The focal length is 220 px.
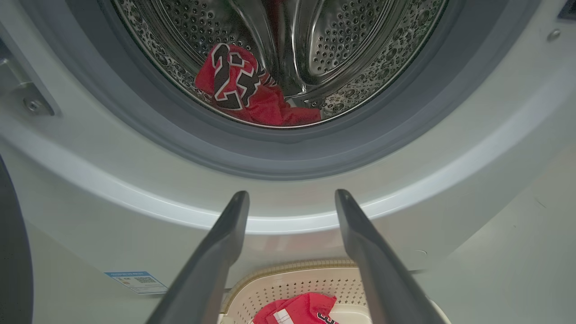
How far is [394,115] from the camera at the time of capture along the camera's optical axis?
196mm

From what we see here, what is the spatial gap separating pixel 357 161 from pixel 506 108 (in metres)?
0.132

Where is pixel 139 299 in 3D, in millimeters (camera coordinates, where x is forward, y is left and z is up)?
(383, 265, -250)

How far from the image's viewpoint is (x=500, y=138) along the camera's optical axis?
0.195 meters

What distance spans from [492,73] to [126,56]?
27.3 centimetres

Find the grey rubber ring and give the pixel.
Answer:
(288, 153)

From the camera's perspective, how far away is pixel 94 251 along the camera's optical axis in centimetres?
25.3

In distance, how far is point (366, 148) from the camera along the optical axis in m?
0.200

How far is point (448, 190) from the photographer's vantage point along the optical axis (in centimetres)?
22.9

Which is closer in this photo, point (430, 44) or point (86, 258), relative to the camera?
point (430, 44)

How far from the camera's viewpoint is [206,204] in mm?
238

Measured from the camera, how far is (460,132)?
0.197 metres

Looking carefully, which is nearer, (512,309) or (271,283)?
(271,283)

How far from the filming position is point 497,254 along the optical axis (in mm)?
457

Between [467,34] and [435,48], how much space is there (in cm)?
2.4

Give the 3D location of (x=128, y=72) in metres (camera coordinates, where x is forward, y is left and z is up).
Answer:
(0.153, 0.113, 0.062)

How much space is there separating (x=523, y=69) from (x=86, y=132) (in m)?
0.340

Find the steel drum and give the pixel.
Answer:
[341, 40]

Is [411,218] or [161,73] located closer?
[161,73]

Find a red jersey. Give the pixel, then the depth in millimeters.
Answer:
(242, 89), 237 millimeters
